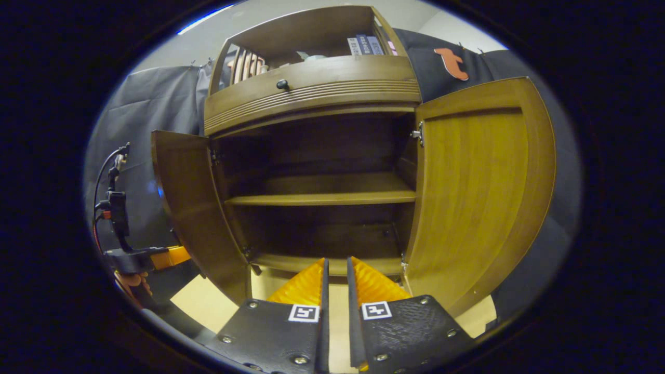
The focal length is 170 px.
The shoe cabinet @ 311,93 appears at a camera distance of 292 mm.
As the crow flies, the spot at 390,116 to the shoe cabinet @ 311,93 is 238 mm.
The depth of the spot at 263,163 is 673 mm.
The spot at 475,215 and the spot at 248,124 are 484 mm apart.
The z-distance from the camera to the spot at 217,186 is 407 mm.
